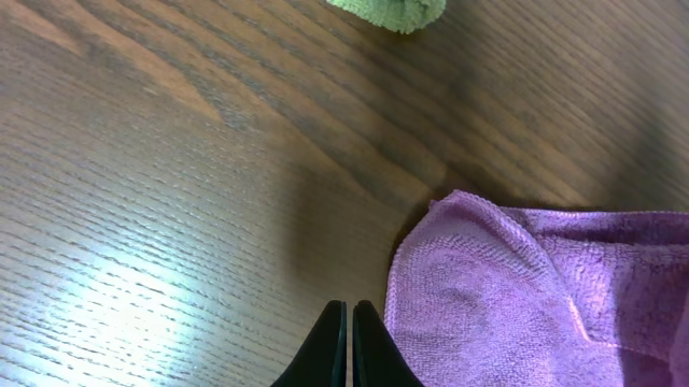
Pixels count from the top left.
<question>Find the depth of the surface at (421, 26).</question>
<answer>Roughly 169 mm</answer>
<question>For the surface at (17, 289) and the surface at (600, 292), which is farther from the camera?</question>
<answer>The surface at (600, 292)</answer>
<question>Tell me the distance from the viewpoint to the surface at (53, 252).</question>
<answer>Roughly 143 mm</answer>
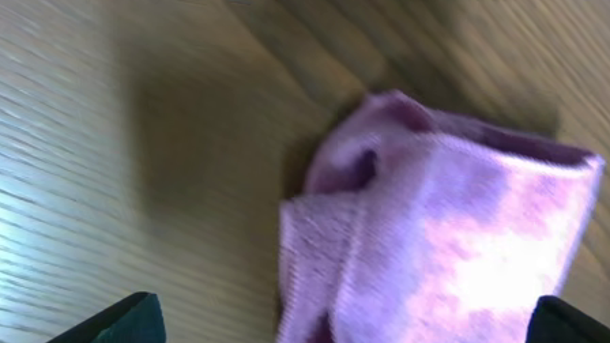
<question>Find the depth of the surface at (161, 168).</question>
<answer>Roughly 168 mm</answer>
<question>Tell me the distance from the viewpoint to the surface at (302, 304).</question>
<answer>Roughly 167 mm</answer>
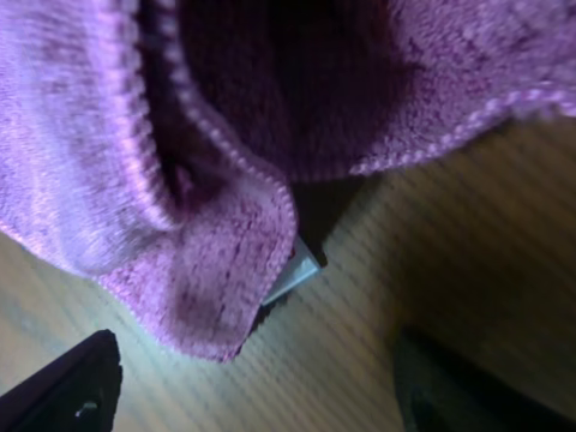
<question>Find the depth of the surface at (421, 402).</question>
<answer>Roughly 77 mm</answer>
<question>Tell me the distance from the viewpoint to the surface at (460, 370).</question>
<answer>Roughly 75 mm</answer>
